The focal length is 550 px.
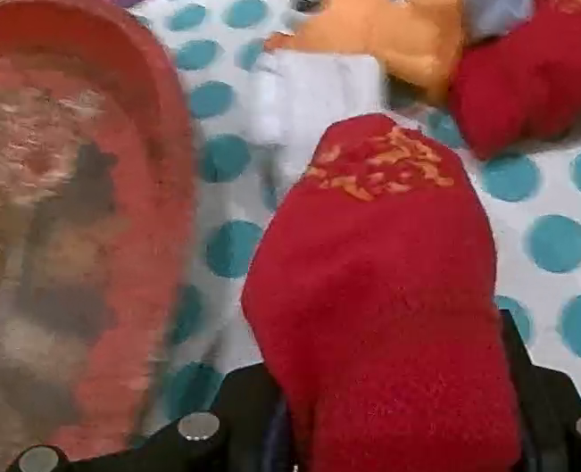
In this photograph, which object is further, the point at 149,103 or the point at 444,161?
the point at 149,103

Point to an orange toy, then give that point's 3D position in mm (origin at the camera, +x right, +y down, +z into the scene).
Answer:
(397, 28), at (39, -79, 195)

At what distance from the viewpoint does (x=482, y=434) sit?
0.071 m

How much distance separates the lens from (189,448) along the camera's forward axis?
7.8cm

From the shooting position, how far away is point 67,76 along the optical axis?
272 mm

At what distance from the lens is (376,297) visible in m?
0.091

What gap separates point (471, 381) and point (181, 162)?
12.7 cm

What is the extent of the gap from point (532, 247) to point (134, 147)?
0.171 meters

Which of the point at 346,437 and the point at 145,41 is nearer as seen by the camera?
the point at 346,437

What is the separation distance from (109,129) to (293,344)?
0.605 ft

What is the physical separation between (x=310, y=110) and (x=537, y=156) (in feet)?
0.319

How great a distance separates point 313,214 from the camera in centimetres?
10.6

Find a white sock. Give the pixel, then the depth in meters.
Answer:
(308, 95), 0.178 meters

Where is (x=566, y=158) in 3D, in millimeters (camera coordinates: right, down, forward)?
(111, -30, 200)

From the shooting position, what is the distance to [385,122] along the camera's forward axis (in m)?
0.125

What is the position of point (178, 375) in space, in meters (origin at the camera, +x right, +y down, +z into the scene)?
(-0.039, 0.047, 0.180)

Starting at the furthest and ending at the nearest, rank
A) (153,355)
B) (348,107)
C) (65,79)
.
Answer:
(65,79), (348,107), (153,355)

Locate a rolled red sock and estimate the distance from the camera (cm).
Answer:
(384, 318), 8.8 cm

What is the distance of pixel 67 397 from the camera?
0.180 metres

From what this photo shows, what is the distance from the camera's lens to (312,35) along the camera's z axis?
21.0cm
